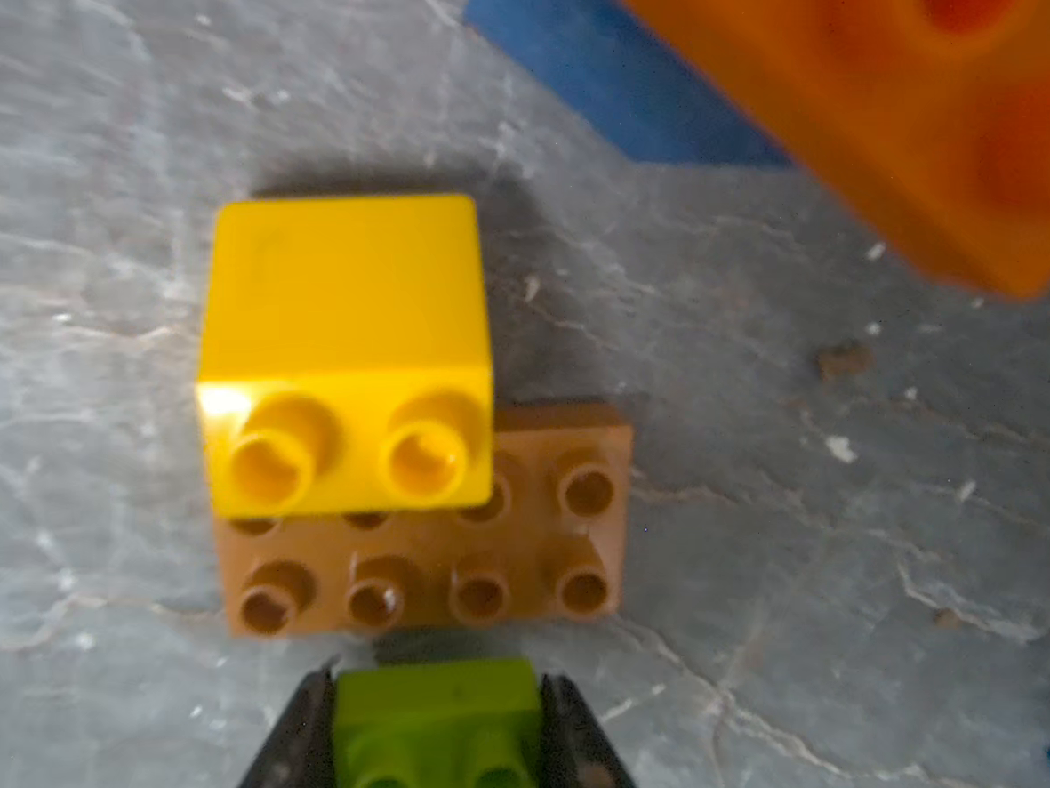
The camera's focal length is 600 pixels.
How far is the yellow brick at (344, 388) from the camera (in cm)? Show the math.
Real size ≈ 3.6 cm
Opposite edges: (337, 198), (349, 511)
Size in pixels = sqrt((349 - 337)^2 + (511 - 198)^2) = 313 px
Depth = focal length * real size / size in pixels = 600 * 3.6 / 313 = 6.9 cm
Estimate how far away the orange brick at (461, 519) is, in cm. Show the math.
Real size ≈ 6.1 cm
Opposite edges: (215, 538), (626, 507)
Size in pixels = sqrt((626 - 215)^2 + (538 - 507)^2) = 412 px
Depth = focal length * real size / size in pixels = 600 * 6.1 / 412 = 8.9 cm
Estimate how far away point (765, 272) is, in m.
0.092
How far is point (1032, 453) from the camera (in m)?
0.104
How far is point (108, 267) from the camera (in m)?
0.087
